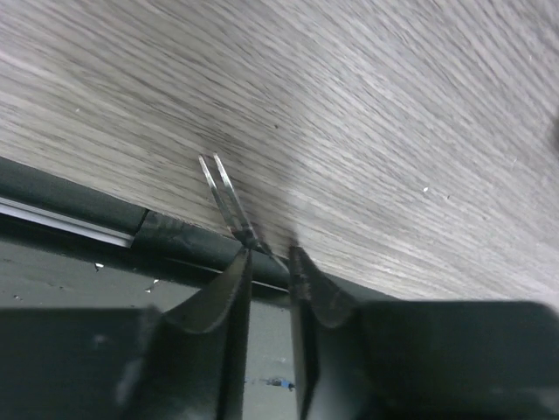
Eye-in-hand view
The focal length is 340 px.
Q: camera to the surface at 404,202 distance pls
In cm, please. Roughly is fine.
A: 15
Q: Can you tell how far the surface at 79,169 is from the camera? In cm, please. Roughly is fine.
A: 11
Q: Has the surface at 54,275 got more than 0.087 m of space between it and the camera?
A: Yes
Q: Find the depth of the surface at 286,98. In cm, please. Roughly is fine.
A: 11
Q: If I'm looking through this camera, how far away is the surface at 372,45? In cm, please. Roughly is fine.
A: 10
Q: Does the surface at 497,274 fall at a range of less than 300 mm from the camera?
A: Yes
